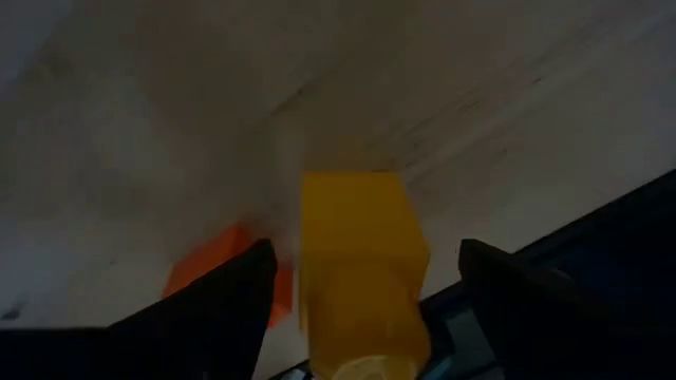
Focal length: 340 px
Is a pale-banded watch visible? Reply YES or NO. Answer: NO
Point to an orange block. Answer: (x=207, y=258)
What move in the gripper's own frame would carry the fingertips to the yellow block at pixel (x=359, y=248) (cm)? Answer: left: 0.5, then up: 1.5, then back: 2.4
